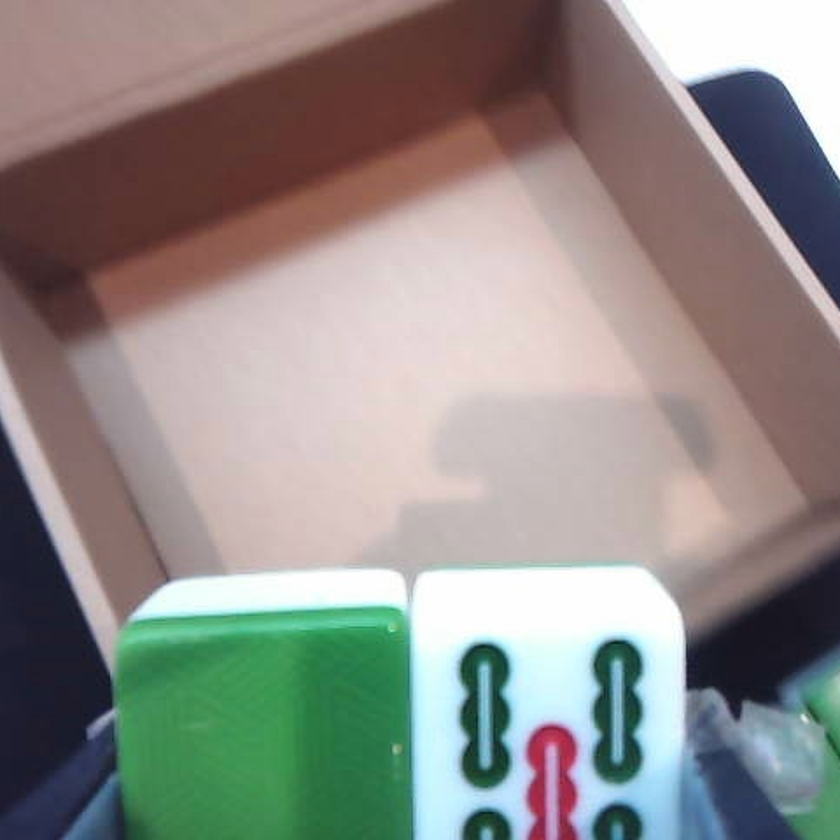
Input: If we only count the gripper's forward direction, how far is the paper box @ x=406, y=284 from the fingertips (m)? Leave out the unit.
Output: 0.196
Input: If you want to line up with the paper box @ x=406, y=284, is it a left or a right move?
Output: left
